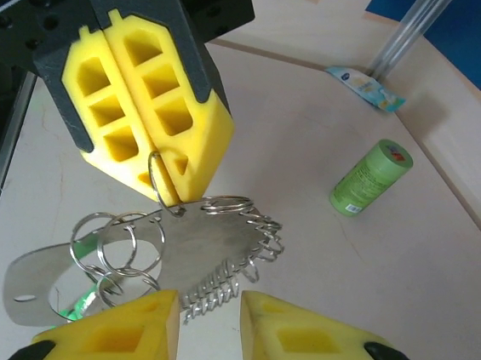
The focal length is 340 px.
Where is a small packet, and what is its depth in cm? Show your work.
Location: (367, 88)
Opposite edges: (334, 66), (398, 108)
Size in pixels = √((398 - 334)² + (108 - 66)²) = 77 px
True size ≈ 16.9 cm
Depth = focal length × true size / size in pixels = 340 × 16.9 / 77 = 74.6 cm
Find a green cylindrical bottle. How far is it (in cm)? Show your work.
Location: (370, 179)
Opposite edges: (338, 210), (402, 146)
Size in pixels = √((402 - 338)² + (210 - 146)²) = 91 px
True size ≈ 11.4 cm
Depth = focal length × true size / size in pixels = 340 × 11.4 / 91 = 42.6 cm
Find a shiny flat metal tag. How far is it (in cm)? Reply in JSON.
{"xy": [200, 246], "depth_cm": 12.7}
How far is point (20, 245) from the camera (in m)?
0.303
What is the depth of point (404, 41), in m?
0.748
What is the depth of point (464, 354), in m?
0.383
